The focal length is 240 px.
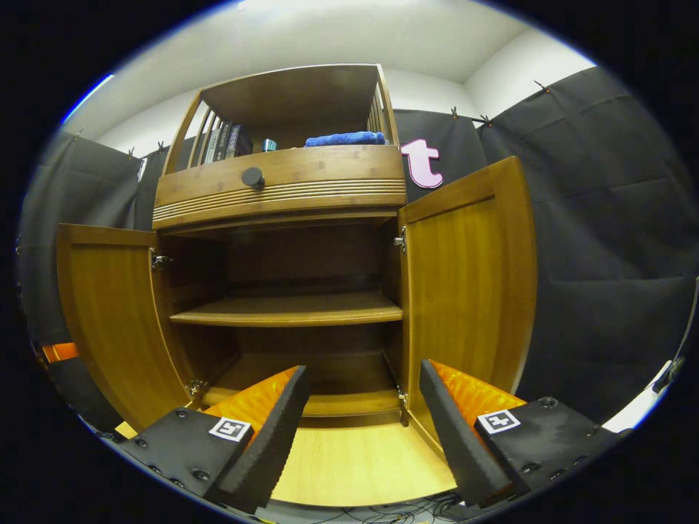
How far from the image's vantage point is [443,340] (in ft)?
1.01

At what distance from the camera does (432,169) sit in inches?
40.31

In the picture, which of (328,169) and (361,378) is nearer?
(328,169)

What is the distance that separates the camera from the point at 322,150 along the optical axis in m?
0.43

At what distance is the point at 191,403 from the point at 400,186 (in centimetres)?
79.4

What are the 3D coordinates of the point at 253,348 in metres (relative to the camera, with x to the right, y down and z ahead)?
(-0.389, 0.388, 0.819)

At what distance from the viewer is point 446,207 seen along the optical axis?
0.909 feet

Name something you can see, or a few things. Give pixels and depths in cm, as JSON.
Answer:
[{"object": "shoe cabinet", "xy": [282, 190], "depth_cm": 41.8}, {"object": "bare shelf", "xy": [286, 311], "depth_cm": 51.2}]

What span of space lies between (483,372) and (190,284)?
27.00 inches

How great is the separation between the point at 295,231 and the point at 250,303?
0.33 m

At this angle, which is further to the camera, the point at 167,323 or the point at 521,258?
the point at 167,323

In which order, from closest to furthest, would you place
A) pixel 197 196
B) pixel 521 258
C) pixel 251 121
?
pixel 521 258 → pixel 197 196 → pixel 251 121

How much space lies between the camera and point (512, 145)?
2.856 feet

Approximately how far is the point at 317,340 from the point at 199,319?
1.652 feet

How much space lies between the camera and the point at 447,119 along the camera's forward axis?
40.93 inches

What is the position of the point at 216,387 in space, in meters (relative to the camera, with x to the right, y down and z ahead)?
(-0.414, 0.433, 0.533)

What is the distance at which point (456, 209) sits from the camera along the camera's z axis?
0.26m

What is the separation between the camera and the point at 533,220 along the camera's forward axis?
0.495ft
